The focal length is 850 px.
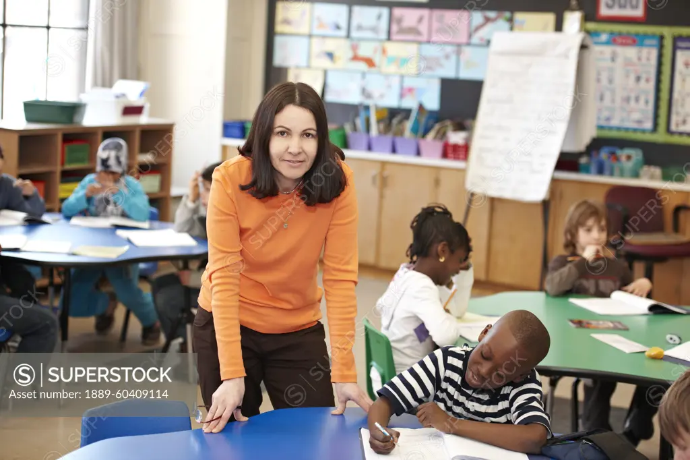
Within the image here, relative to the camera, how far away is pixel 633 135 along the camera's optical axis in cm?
615

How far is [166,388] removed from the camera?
3238mm

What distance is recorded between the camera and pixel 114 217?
4.45 m

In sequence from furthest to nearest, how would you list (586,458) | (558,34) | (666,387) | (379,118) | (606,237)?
1. (379,118)
2. (558,34)
3. (606,237)
4. (666,387)
5. (586,458)

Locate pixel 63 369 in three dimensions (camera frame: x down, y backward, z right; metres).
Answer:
(0.62, -3.76, -1.25)

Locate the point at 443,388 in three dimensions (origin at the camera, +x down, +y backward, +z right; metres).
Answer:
(0.36, -1.91, 0.22)

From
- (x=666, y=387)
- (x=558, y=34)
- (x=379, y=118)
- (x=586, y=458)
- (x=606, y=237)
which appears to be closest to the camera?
(x=586, y=458)

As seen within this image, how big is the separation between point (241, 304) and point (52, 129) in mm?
3629

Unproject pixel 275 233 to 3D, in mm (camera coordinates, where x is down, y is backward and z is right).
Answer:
(9, -1945, -160)

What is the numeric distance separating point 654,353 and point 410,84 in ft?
14.4

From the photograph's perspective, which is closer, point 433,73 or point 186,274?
point 186,274

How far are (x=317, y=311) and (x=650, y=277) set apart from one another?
12.6 feet

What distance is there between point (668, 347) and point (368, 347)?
968mm

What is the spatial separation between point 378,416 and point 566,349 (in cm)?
106

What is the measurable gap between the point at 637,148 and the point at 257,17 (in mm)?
3210

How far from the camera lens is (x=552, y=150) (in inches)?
215

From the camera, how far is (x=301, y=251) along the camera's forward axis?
1.97m

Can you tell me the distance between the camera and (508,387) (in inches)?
73.8

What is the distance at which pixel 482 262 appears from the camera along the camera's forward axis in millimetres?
6230

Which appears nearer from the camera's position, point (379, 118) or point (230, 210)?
point (230, 210)

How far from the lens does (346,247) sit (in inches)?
78.5

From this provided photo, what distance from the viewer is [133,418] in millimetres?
1860

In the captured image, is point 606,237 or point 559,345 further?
point 606,237
